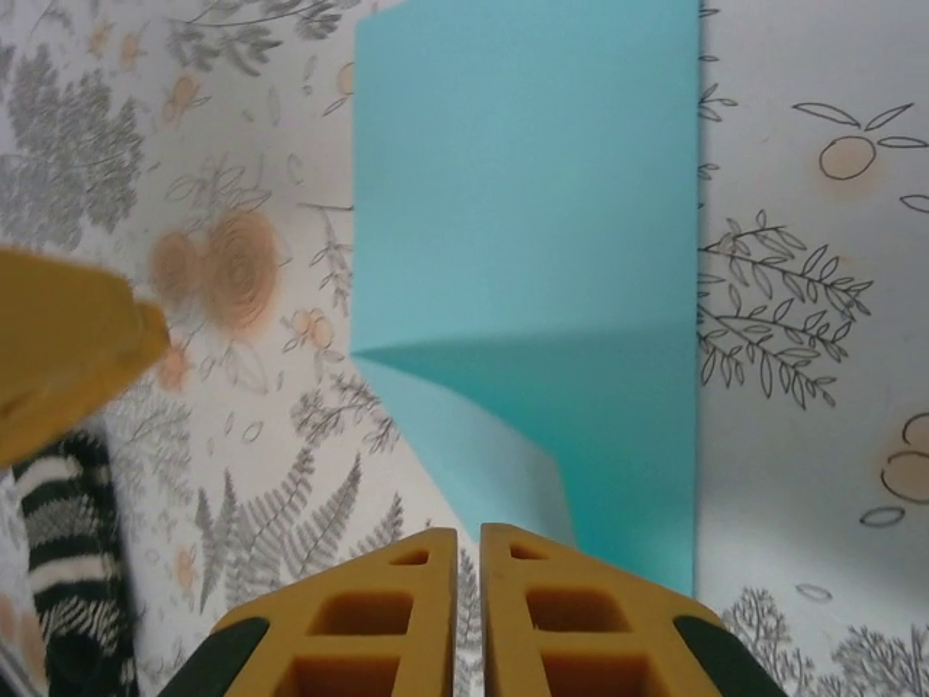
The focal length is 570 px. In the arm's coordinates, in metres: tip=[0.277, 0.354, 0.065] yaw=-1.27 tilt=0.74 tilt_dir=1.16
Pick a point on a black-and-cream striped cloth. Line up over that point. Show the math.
Black-and-cream striped cloth: at (79, 584)
Where the gripper would land: (588, 492)
Offset right in the image: about -0.234 m
Offset up in the image: about -0.071 m
Image right, in the arm's axes = (cos(yaw), sin(yaw)) = (cos(-1.27), sin(-1.27)) = (0.296, -0.955)
Image up, in the arm's axes = (-sin(yaw), cos(yaw)) = (0.955, 0.296)
Move = offset right * image right + offset up * image up = -0.234 * (0.296, -0.955) + (-0.071) * (0.955, 0.296) = (-0.137, 0.202) m
Goal = tip + move = (0.277, 0.354) + (-0.137, 0.202) = (0.140, 0.556) m
Distance to move = sqrt((-0.137)^2 + 0.202^2) = 0.244 m
Lined up before moving (within 0.02 m)? 0.244 >= 0.02, so no
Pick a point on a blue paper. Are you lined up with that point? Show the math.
Blue paper: at (527, 129)
Where the gripper would land: (588, 492)
Offset right in the image: about -0.014 m
Offset up in the image: about 0.087 m
Image right, in the arm's axes = (cos(yaw), sin(yaw)) = (cos(-1.27), sin(-1.27)) = (0.296, -0.955)
Image up, in the arm's axes = (-sin(yaw), cos(yaw)) = (0.955, 0.296)
Move = offset right * image right + offset up * image up = -0.014 * (0.296, -0.955) + 0.087 * (0.955, 0.296) = (0.079, 0.039) m
Goal = tip + move = (0.277, 0.354) + (0.079, 0.039) = (0.356, 0.393) m
Distance to move = sqrt(0.079^2 + 0.039^2) = 0.088 m
Lined up (within 0.02 m)? 0.088 >= 0.02, so no
